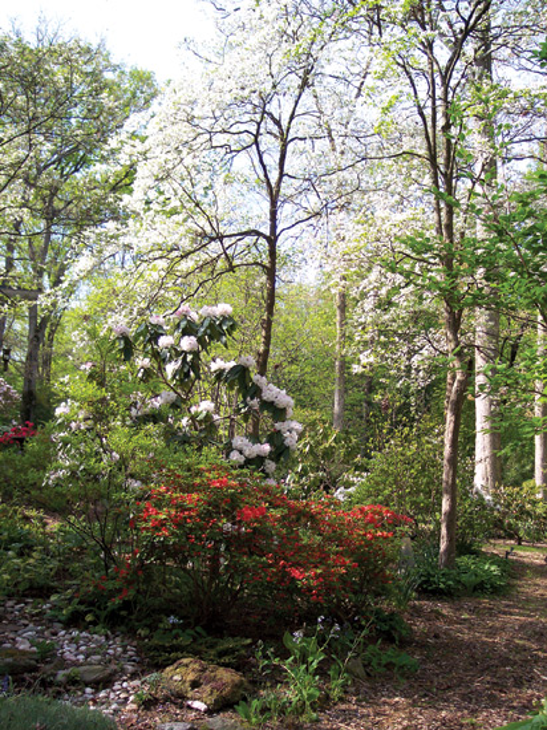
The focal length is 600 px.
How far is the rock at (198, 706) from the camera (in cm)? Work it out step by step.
Endpoints: (186, 701), (208, 709)
Physical size ≈ 11.1 cm
Size in pixels = sqrt((208 - 186)^2 + (709 - 701)^2) = 23 px
Depth = focal length * physical size / size in pixels = 600 * 11.1 / 23 = 289.6 cm
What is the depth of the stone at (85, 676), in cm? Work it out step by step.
Endpoints: (55, 675), (115, 675)
Physical size ≈ 29.6 cm
Size in pixels = 115 - 55 = 60 px
Depth = focal length * physical size / size in pixels = 600 * 29.6 / 60 = 296.0 cm
